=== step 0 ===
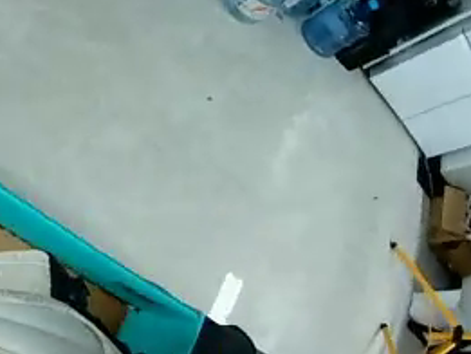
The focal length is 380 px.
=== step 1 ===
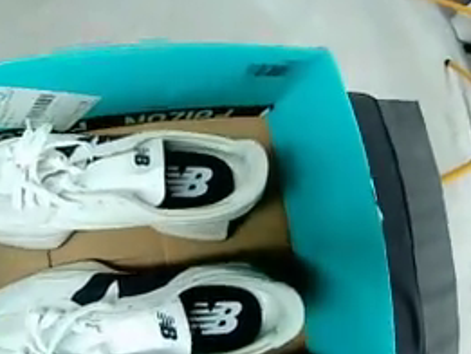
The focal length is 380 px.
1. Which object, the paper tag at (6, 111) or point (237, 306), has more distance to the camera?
Point (237, 306).
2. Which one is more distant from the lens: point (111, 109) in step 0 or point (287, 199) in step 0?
Point (287, 199) in step 0.
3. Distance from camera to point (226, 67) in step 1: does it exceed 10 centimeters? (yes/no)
Yes.
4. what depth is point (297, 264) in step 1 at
40 centimeters.
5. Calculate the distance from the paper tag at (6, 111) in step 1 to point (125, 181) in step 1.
12 centimeters.
